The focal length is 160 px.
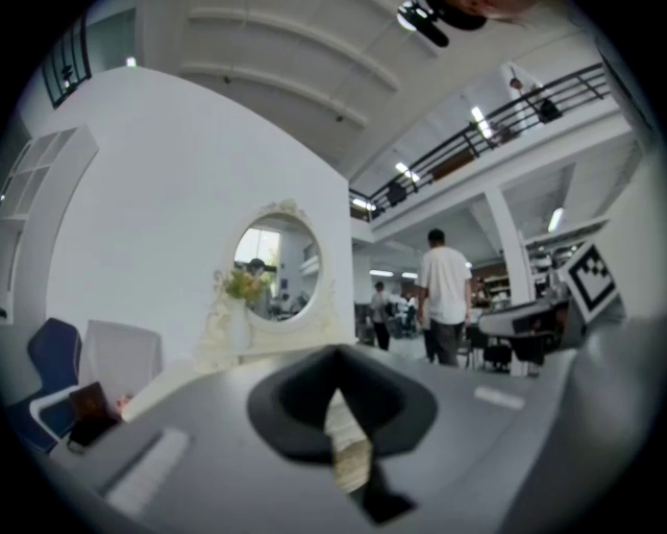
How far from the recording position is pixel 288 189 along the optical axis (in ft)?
2.85

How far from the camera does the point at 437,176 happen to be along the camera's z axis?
232.5cm

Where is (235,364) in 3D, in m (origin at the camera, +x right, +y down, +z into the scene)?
(-0.364, 0.364, 0.472)

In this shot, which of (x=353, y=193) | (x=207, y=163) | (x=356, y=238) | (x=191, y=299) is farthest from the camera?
(x=353, y=193)

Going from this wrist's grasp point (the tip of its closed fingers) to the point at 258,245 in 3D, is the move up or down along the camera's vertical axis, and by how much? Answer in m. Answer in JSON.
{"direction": "up", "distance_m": 0.160}

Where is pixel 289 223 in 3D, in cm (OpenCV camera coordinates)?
(-24.7, -24.3, 85.1)

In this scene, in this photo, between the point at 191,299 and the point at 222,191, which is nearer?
the point at 191,299

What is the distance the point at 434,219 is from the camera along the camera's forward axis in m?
2.34

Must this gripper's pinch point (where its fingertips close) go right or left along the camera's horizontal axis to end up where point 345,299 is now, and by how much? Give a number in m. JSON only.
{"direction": "right", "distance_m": 0.067}

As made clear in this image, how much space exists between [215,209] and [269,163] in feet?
1.48

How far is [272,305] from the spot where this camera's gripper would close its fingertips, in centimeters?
68.8

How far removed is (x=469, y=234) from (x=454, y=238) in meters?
0.40

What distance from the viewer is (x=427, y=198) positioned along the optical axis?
2.23 meters

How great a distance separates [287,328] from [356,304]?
3804 mm

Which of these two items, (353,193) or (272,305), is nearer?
(272,305)

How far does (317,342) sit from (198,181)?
1.05 m

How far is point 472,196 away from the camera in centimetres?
163.9

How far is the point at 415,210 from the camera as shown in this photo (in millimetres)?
2503

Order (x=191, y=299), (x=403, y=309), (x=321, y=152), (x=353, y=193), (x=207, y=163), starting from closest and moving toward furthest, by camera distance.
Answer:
(x=191, y=299), (x=207, y=163), (x=353, y=193), (x=321, y=152), (x=403, y=309)

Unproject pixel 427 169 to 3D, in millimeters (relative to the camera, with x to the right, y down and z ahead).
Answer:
(1949, -2006, 2642)

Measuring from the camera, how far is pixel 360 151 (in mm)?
4082

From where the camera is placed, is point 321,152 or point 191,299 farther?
point 321,152

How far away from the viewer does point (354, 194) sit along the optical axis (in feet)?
11.82

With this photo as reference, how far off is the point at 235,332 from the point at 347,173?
5.31m

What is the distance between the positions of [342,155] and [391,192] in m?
2.74

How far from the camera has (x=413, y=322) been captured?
504.4 cm

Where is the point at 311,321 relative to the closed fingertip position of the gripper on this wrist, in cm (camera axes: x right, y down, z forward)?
(-12.0, 22.8, 66.4)
